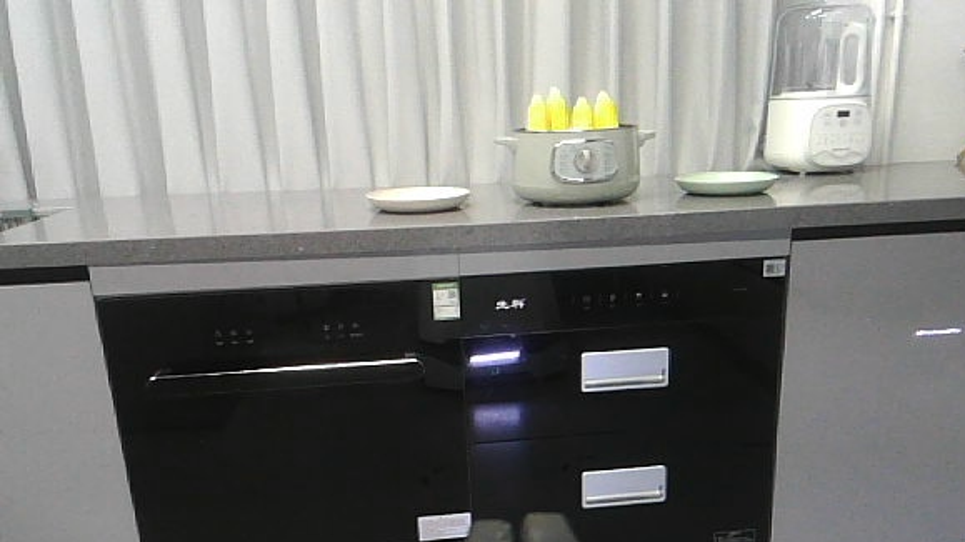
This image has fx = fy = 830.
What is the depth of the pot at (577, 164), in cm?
154.1
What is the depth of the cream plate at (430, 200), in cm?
151.0
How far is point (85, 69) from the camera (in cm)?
181.7
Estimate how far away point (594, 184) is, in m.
1.482
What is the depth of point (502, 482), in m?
1.551
